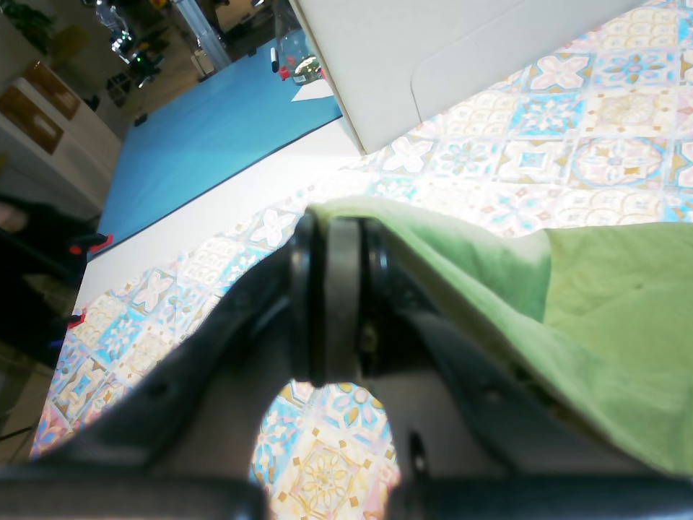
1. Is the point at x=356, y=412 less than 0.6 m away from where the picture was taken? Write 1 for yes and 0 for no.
1
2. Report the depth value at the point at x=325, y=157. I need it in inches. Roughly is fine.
I'd say 28 in.
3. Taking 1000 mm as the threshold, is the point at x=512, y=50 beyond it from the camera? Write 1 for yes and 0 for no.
0
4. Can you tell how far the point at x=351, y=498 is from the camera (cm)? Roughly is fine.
Estimated at 36 cm.
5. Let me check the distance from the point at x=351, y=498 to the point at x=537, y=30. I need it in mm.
About 663 mm.
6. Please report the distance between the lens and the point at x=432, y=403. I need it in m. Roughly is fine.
Estimated at 0.07 m.
